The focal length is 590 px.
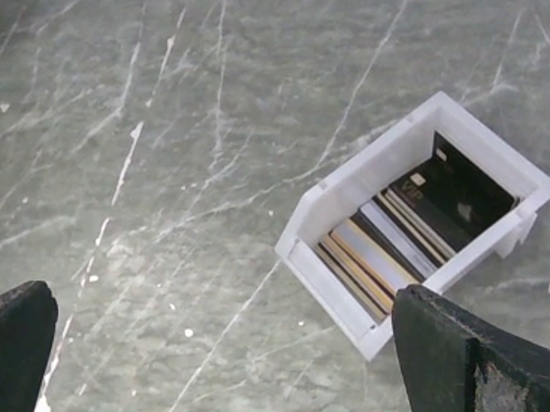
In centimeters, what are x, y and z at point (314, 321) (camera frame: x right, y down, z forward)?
(3.3, 9.7, 49.2)

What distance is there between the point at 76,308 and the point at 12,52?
1.164 ft

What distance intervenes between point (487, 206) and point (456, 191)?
29 millimetres

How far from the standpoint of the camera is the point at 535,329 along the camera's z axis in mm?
461

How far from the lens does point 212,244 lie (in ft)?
1.77

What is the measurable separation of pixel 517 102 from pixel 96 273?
0.42 metres

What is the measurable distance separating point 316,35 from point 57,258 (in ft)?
1.16

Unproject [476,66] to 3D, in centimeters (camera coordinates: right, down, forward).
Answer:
(19.2, -13.4, 57.8)

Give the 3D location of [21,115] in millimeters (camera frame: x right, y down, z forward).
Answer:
(-288, -102, 654)

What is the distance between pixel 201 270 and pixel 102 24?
35.0 centimetres

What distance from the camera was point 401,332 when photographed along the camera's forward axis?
0.462ft

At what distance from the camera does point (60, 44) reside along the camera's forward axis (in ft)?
2.28

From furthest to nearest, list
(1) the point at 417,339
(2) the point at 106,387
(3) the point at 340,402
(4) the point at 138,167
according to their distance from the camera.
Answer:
(4) the point at 138,167 > (2) the point at 106,387 > (3) the point at 340,402 > (1) the point at 417,339

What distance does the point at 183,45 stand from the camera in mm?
657

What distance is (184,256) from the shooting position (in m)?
0.54

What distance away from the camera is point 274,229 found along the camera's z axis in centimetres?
53.7

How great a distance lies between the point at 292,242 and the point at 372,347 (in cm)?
10.4

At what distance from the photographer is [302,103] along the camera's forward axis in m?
0.59

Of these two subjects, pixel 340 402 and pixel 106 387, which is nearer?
pixel 340 402

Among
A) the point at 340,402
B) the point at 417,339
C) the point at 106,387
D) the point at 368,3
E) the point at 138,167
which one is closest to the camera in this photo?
the point at 417,339

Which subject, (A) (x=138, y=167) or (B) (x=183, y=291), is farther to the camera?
(A) (x=138, y=167)

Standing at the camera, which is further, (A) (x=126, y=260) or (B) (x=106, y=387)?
(A) (x=126, y=260)

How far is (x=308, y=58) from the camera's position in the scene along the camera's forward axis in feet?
2.02
